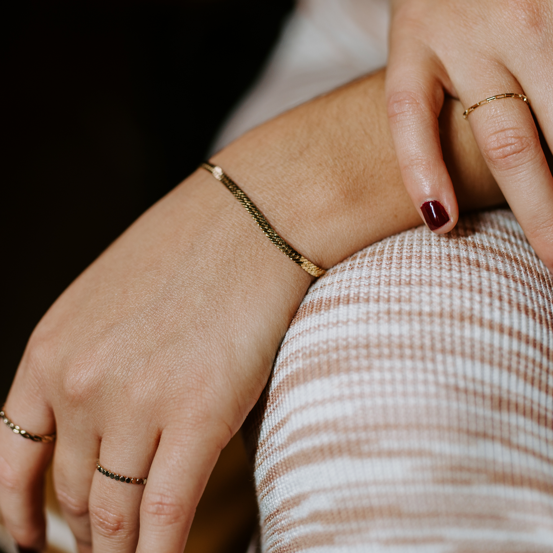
Tell me how far into the scene the hammered gold ring at (496,98) sits, measured from the camera. [inches] Roughly is fine. Format: JSON
Answer: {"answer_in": 9}
Find the distance between the beaded gold ring at (119,476) and the camera. [inches] Roughly is fine. Format: JSON
Answer: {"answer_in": 9}
How far is the gold jewelry at (263,221) from where the picture was taken (inches)? Roughly is fine. Format: JSON
Answer: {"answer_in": 9}
How far apart are the hammered gold ring at (496,98) and the beaded gold ring at (119,476) in real space, point to point (inches)? Roughly is fine. Format: JSON
Answer: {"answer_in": 6}
i need the depth for the spot at (212,360)
[inches] Roughly is fine. Format: JSON
Answer: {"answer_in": 8}
The gold jewelry at (263,221) from the spot at (427,369), distance (inches)? Roughly is fine. Format: JSON
Answer: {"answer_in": 3}
How far back from the lens is the spot at (224,361) (inches)? Roughly is fine. Format: JSON
Answer: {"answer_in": 8}
